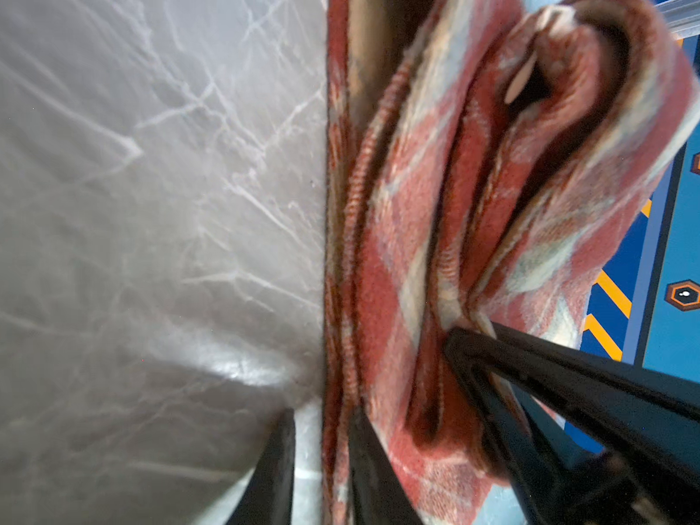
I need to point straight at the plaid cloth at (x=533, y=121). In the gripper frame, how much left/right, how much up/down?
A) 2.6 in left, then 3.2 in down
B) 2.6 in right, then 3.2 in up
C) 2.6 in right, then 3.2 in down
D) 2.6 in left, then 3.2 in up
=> B
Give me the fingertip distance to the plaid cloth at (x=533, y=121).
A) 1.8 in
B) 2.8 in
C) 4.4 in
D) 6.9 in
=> C
